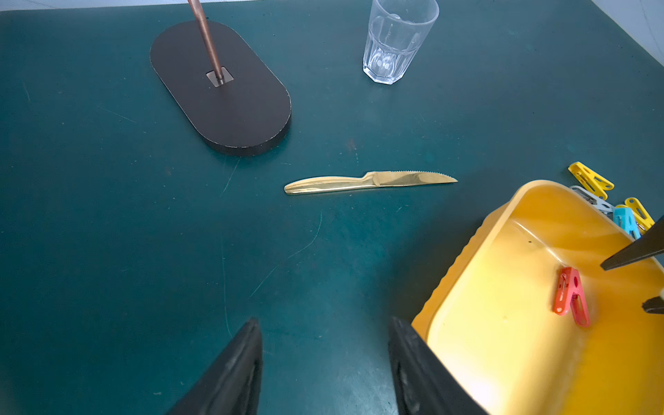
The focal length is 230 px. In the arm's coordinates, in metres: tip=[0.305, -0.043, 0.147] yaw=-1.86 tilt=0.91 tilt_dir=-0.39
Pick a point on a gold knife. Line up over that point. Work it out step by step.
Gold knife: pixel (377, 179)
Going straight down, the gripper lands at: (309, 325)
Error right in the picture ≈ 0.077 m
Error up in the picture ≈ 0.151 m
Picture right, in the arm's axes = (cos(yaw), sin(yaw)) = (cos(-1.86), sin(-1.86)) = (-0.285, -0.958)
Picture up, in the arm's axes = (-sin(yaw), cos(yaw)) = (0.958, -0.285)
Move = error right · picture right + error up · picture up = 0.077 · (-0.285, -0.958) + 0.151 · (0.958, -0.285) = (0.123, -0.117) m
Target = tip + move = (0.305, -0.043) + (0.123, -0.117) = (0.428, -0.160) m
Length of the move = √(0.123² + (-0.117)²) = 0.170 m
Lined up to begin with (within 0.02 m)? 0.170 ≥ 0.02, so no
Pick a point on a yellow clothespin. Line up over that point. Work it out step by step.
Yellow clothespin: pixel (593, 182)
Going straight down, the gripper lands at: (309, 325)
Error right in the picture ≈ 0.374 m
Error up in the picture ≈ 0.160 m
Picture right, in the arm's axes = (cos(yaw), sin(yaw)) = (cos(-1.86), sin(-1.86)) = (-0.285, -0.958)
Picture up, in the arm's axes = (-sin(yaw), cos(yaw)) = (0.958, -0.285)
Move = error right · picture right + error up · picture up = 0.374 · (-0.285, -0.958) + 0.160 · (0.958, -0.285) = (0.047, -0.404) m
Target = tip + move = (0.305, -0.043) + (0.047, -0.404) = (0.352, -0.447) m
Length of the move = √(0.047² + (-0.404)²) = 0.407 m
Lined up to begin with (within 0.02 m)? 0.407 ≥ 0.02, so no
